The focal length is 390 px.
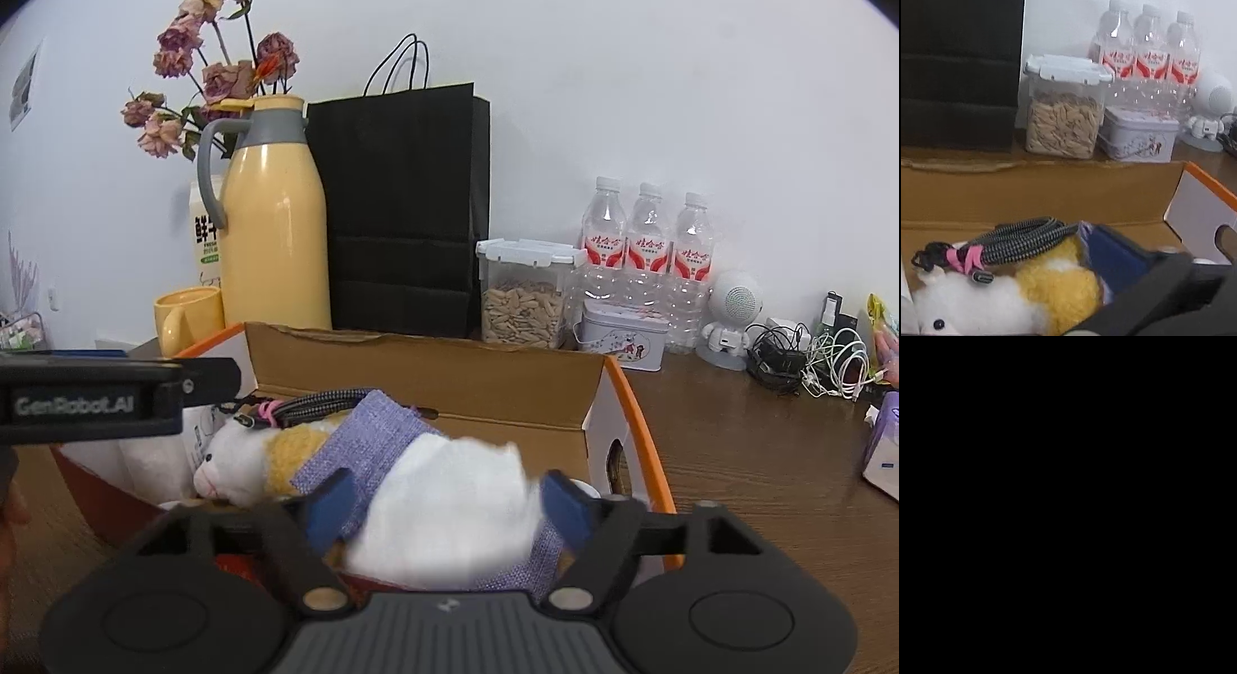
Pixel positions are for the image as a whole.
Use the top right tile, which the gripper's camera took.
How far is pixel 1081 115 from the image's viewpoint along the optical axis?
1.715ft

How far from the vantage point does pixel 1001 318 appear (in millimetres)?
198

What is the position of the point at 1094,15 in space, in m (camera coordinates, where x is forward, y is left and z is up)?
(0.605, -0.050, 0.245)

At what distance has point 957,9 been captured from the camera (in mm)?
454

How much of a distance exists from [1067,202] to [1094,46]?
0.335 meters

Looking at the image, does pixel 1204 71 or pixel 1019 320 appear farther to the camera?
pixel 1204 71

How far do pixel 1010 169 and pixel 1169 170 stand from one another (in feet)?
0.533

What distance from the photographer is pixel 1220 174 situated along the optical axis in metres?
0.580

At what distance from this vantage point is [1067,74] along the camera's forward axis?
49.2 centimetres

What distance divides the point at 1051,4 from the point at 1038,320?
511 mm

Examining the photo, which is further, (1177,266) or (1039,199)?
(1039,199)

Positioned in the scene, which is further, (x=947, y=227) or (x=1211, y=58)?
(x=1211, y=58)

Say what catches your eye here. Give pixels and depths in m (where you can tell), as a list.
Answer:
- plush toy (1008,293): 0.211 m
- bundled braided cable (1014,237)

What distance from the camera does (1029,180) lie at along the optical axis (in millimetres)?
344

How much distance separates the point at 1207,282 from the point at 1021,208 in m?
0.271

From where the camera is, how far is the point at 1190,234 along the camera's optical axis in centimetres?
37.2

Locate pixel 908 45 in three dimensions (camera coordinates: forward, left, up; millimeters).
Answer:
(459, 204, 160)

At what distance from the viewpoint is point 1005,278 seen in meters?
0.223
